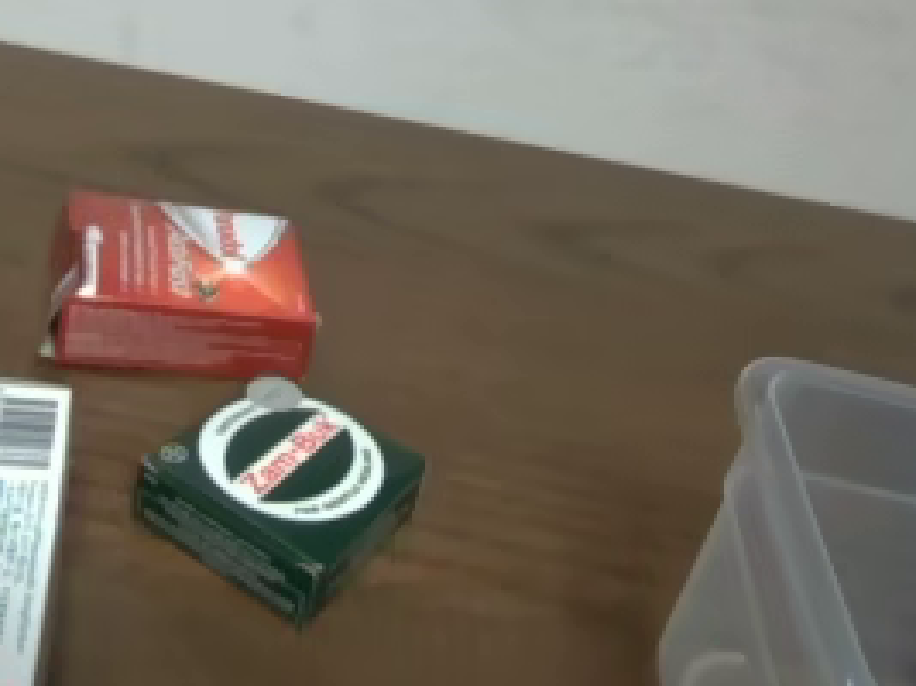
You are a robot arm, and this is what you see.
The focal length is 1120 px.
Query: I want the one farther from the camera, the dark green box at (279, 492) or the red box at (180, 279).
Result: red box
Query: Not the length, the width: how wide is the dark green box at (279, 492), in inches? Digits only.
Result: 2.5
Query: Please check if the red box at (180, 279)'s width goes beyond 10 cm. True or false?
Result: false
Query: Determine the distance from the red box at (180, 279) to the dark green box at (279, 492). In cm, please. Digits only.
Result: 9.9
